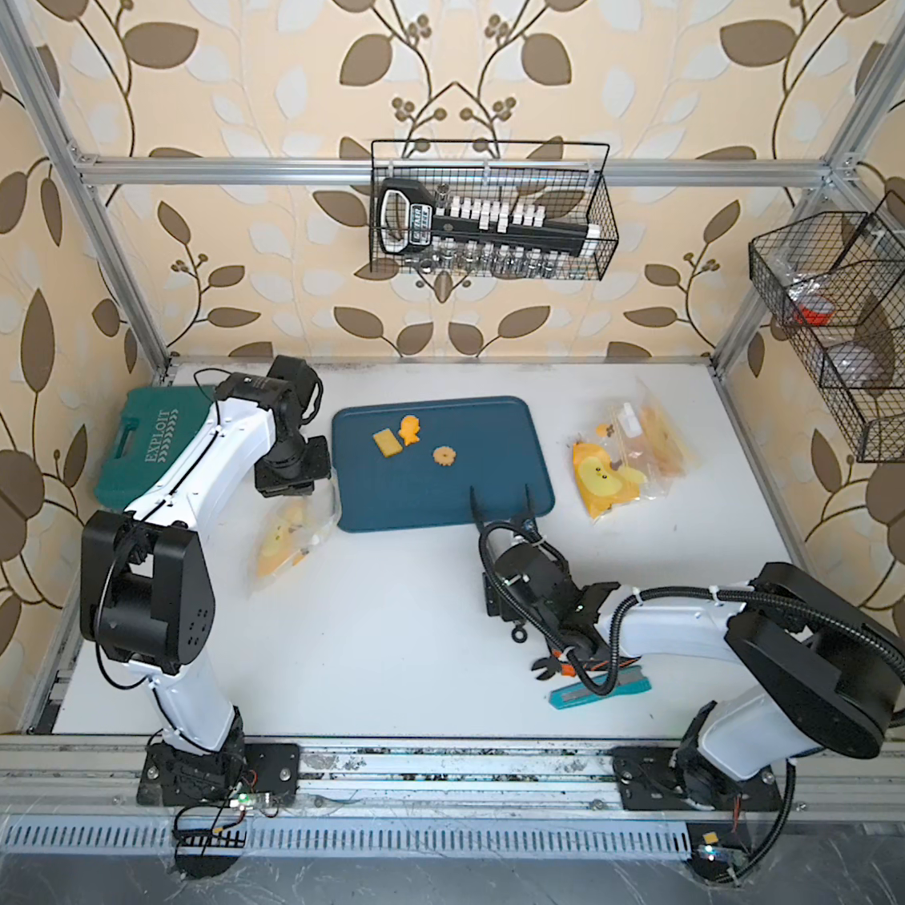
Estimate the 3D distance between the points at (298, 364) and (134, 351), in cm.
63.9
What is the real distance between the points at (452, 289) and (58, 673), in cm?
90.3
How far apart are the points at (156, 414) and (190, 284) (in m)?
0.255
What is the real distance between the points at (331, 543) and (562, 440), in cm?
46.2
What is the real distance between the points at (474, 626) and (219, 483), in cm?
49.9
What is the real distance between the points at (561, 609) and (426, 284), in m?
0.658
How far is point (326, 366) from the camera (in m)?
1.231
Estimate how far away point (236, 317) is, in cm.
119.0
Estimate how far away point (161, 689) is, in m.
0.544
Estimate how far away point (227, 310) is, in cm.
117.1
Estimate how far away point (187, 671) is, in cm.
53.1
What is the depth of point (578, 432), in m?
1.107
